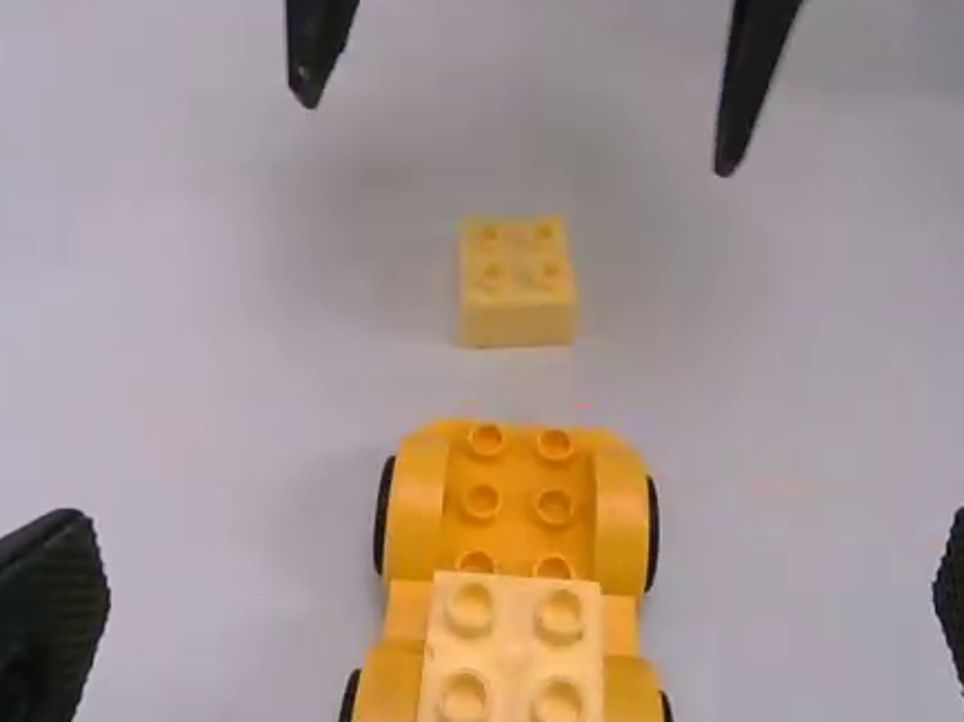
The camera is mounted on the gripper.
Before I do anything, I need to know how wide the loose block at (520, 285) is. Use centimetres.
About 3 cm.
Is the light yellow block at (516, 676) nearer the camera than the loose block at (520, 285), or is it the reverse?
The light yellow block.
